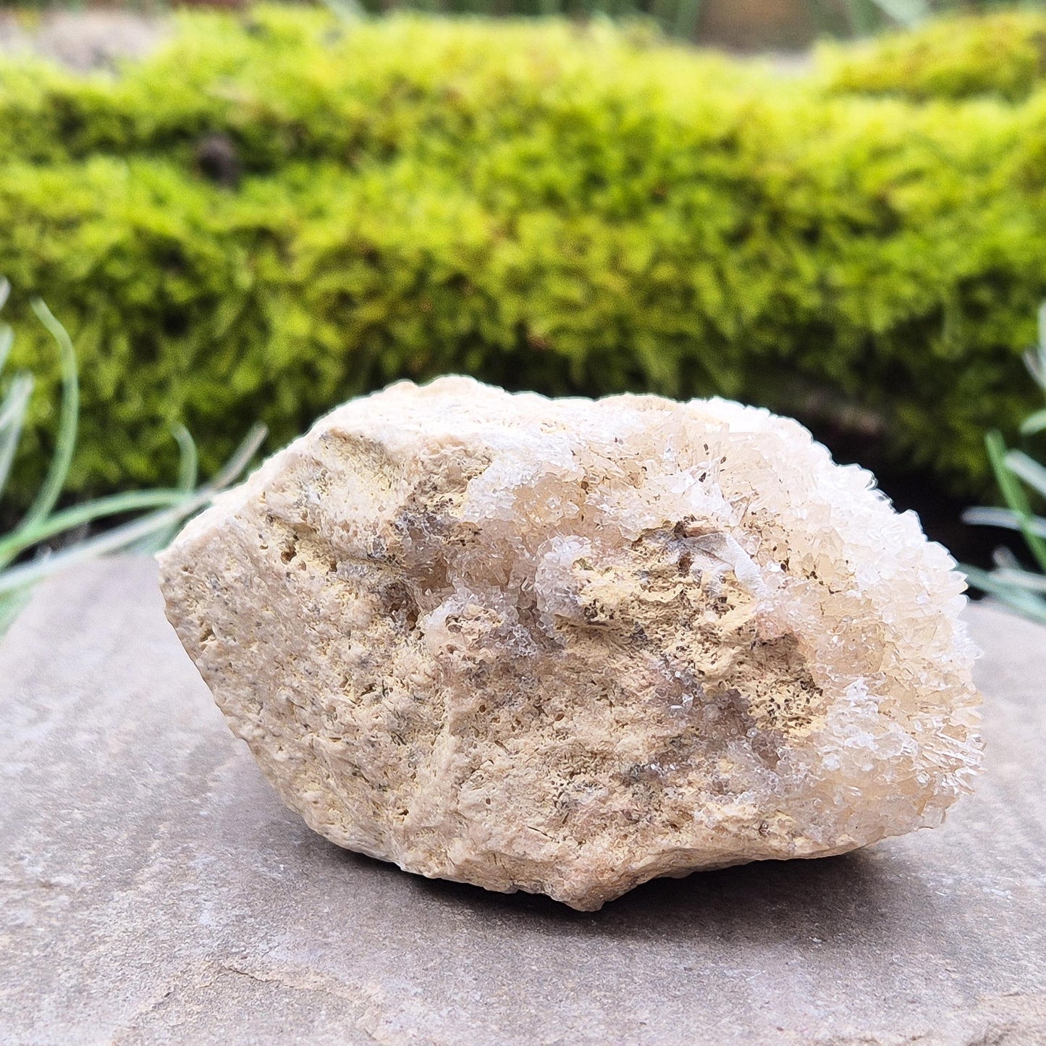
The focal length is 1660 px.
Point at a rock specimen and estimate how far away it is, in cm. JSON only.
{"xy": [580, 641], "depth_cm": 18.8}
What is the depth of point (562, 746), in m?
0.189
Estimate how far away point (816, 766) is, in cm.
18.4
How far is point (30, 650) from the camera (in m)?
0.257
